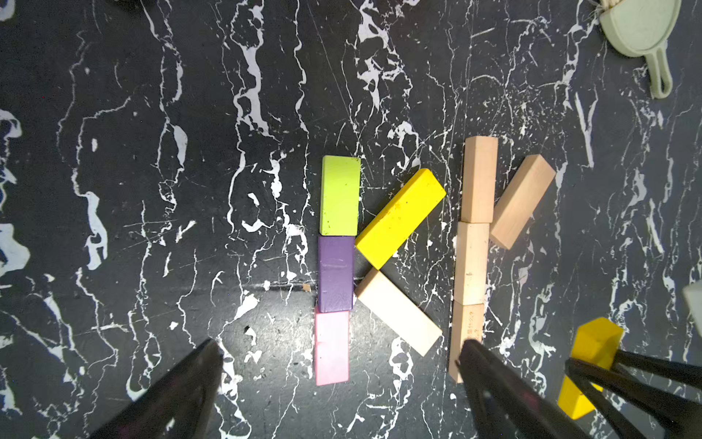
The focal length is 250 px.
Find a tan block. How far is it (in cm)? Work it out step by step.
Location: (525, 191)
Edge pixels: (494, 241), (544, 159)
Span in pixels = sqrt((544 - 494)^2 + (241 - 159)^2) = 96 px
True span ≈ 9.2 cm
Depth = focal length * true span / span in pixels = 250 * 9.2 / 96 = 24.0 cm
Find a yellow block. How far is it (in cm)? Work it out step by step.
Location: (388, 231)
Edge pixels: (365, 256), (435, 178)
Span in pixels = sqrt((435 - 365)^2 + (256 - 178)^2) = 105 px
True span ≈ 9.0 cm
Depth = focal length * true span / span in pixels = 250 * 9.0 / 105 = 21.4 cm
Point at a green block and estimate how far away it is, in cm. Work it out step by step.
Location: (340, 168)
Edge pixels: (321, 195), (358, 196)
Span in pixels = sqrt((358 - 321)^2 + (196 - 195)^2) = 37 px
True span ≈ 3.1 cm
Depth = focal length * true span / span in pixels = 250 * 3.1 / 37 = 20.9 cm
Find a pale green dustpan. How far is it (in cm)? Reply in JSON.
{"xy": [632, 32], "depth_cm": 26.2}
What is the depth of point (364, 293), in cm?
21.3
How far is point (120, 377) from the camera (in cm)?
18.8
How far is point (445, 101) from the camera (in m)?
0.230
